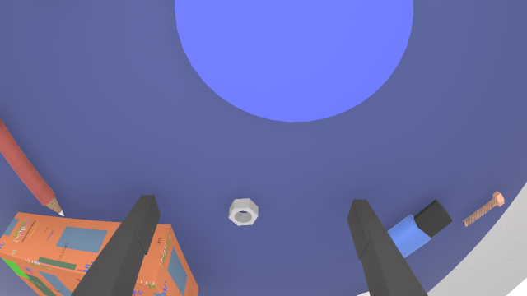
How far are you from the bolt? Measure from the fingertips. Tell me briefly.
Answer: My estimate: 16.1 centimeters.
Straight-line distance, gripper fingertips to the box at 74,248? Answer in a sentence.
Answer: It's 10.9 centimeters.
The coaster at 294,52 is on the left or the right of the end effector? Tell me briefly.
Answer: My answer: right.
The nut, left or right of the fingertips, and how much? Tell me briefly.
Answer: Something like 0.5 centimeters left.
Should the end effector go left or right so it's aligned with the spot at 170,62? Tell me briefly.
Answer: Left for the spot at 170,62.
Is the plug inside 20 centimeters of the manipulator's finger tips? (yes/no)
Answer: Yes
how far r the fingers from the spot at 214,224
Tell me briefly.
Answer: 3.0 centimeters, roughly.
